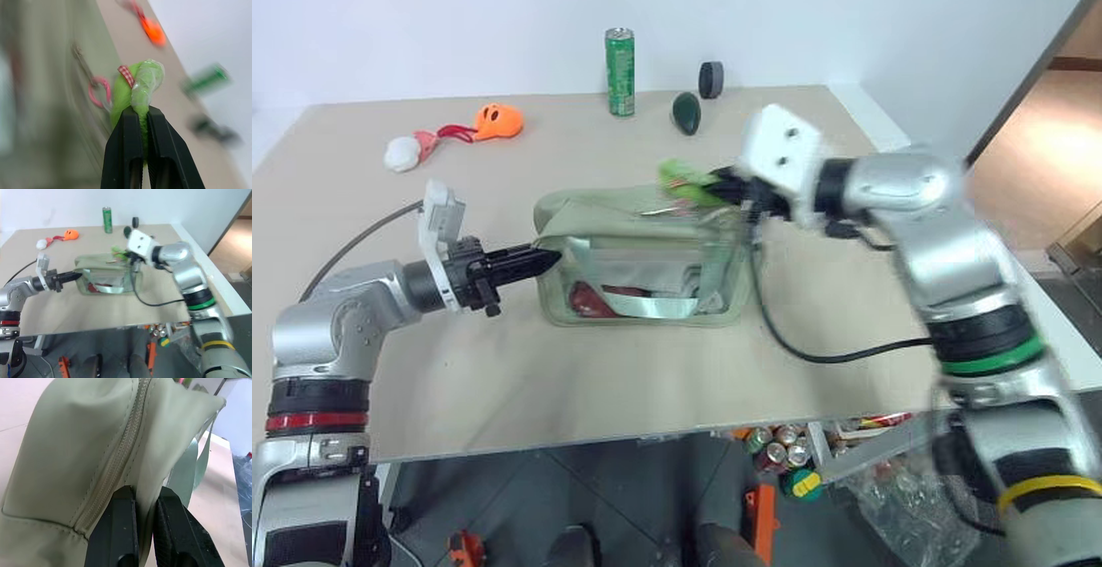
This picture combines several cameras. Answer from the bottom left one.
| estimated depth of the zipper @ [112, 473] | 100 millimetres |
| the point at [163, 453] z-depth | 83 millimetres |
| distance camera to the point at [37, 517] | 107 millimetres |
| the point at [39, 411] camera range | 96 millimetres |
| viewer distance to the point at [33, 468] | 99 millimetres |
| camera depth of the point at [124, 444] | 98 millimetres |
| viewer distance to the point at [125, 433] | 98 millimetres |
